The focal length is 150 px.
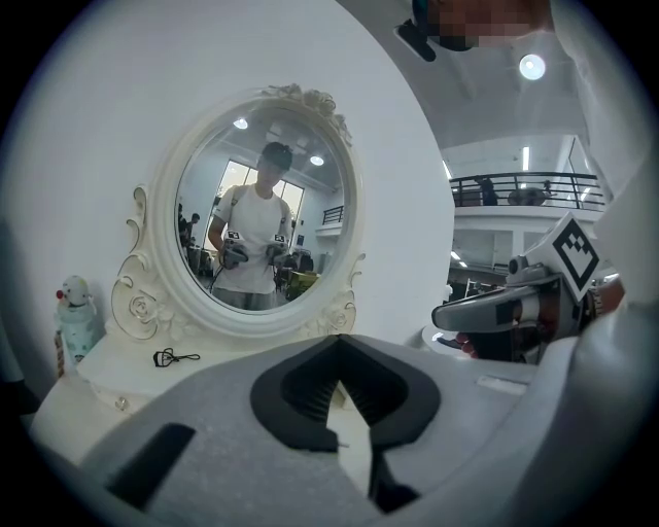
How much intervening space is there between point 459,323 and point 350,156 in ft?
1.67

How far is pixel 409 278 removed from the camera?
0.83 metres

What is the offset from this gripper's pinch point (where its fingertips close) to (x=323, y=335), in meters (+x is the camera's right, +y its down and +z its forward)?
(-0.040, 0.180, 0.353)

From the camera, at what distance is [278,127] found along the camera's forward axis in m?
0.33

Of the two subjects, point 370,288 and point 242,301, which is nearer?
point 242,301

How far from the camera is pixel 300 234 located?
1.410ft

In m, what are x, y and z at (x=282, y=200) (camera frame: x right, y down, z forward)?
(-0.137, -0.163, 0.389)

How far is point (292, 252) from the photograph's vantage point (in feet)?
1.39

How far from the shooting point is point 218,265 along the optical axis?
313 mm

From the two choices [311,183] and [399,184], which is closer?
[311,183]

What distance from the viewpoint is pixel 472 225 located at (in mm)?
2460

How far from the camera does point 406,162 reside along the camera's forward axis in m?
0.70

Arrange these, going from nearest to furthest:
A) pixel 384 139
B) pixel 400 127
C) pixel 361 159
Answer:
pixel 361 159 < pixel 384 139 < pixel 400 127

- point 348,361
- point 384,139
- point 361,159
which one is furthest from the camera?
point 384,139

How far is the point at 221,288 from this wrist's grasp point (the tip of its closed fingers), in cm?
34.4

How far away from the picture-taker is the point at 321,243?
0.47 metres

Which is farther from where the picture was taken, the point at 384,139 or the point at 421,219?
the point at 421,219

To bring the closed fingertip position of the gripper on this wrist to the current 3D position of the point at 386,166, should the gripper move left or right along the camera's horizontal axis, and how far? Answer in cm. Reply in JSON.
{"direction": "right", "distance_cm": 21.7}

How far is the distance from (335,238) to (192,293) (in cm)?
40.3

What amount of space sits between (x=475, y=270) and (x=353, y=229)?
20.730 ft

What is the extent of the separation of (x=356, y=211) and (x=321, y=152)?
21.5cm

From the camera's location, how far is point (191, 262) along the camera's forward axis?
27.1 cm

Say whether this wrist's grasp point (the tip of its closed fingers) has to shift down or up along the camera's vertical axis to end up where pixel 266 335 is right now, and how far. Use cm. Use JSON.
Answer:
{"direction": "down", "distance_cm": 12.9}

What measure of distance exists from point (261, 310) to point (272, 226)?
221 millimetres

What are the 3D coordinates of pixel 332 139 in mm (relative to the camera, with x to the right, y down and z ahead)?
(-6, -386, 418)

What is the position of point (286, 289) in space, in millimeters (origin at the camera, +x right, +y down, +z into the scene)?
(-132, 80, 419)

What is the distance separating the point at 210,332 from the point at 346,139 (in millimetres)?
642
